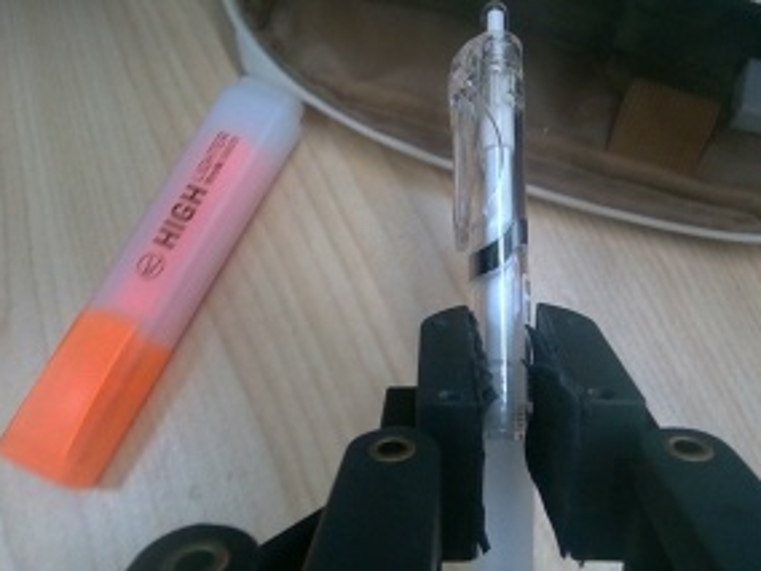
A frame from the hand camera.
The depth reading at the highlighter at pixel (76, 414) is 0.139 m.
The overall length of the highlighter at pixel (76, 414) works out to 0.115 m.
